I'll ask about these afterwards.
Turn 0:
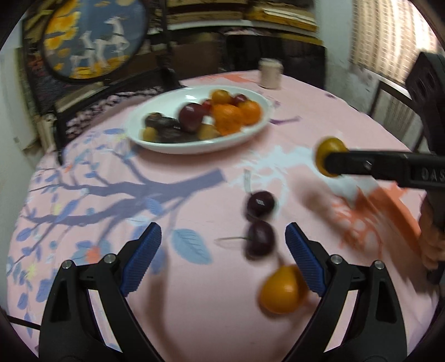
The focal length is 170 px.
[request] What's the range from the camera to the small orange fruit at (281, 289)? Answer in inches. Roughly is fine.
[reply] That's 3 in.
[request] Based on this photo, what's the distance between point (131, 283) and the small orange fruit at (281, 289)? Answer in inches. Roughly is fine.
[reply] Best guess: 3 in.
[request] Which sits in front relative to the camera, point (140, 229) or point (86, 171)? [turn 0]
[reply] Point (140, 229), I think.
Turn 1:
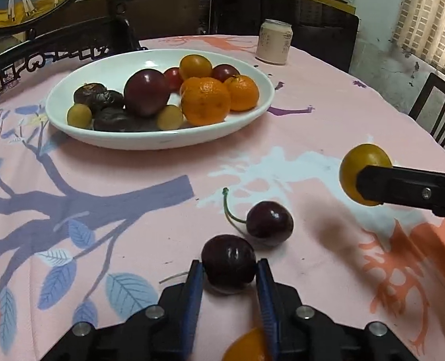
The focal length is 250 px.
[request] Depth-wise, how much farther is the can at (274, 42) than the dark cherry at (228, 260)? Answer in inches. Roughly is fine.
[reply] 12 in.
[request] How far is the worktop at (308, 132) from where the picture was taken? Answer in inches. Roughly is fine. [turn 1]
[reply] Close to 10 in.
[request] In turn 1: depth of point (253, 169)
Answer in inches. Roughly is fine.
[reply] It's roughly 8 in from the lens.
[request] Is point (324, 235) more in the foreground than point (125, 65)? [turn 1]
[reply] yes
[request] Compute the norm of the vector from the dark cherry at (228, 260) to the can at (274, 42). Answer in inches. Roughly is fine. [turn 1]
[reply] Around 17 in, point to point.
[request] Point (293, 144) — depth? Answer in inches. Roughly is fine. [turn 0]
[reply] That's 9 in.
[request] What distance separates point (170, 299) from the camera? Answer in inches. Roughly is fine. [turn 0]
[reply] 4 in, roughly.
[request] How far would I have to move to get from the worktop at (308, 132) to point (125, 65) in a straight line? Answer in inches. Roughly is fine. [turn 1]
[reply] Straight line: 11 in.
